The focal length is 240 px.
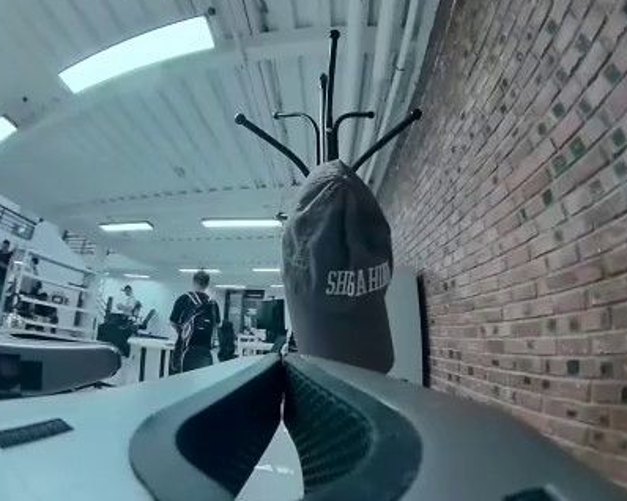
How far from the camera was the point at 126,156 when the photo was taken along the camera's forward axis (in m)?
2.270

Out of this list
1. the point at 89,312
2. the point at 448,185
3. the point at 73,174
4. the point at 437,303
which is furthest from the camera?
the point at 89,312

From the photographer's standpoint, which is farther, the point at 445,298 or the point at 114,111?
the point at 114,111

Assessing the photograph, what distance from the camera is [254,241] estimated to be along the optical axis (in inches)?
162.84

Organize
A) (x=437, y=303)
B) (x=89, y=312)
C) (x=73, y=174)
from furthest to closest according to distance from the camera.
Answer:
(x=89, y=312), (x=73, y=174), (x=437, y=303)

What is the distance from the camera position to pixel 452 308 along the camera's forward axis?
44.59 inches

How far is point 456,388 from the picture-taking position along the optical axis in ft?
3.357

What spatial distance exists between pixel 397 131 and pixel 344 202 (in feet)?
0.873

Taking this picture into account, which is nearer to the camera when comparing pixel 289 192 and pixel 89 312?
pixel 289 192

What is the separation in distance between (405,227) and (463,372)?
111.0 centimetres

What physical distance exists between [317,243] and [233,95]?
2098mm

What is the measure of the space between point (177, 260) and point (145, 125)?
2953 millimetres

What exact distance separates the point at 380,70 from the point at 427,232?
1.041 metres

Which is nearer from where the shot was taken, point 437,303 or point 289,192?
point 437,303

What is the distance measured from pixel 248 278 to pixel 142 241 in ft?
7.418

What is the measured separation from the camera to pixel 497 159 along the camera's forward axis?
76.3cm

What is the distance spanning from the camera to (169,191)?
3.082m

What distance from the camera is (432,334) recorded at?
133.7cm

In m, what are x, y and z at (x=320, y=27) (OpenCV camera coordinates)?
(0.092, -1.514, 1.244)

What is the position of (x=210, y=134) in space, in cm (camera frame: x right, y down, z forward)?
(-105.6, -120.1, 214.9)

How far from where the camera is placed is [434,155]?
1.264 meters

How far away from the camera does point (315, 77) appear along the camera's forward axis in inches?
64.76

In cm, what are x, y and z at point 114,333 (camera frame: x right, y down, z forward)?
(-231.6, 103.8, 219.6)
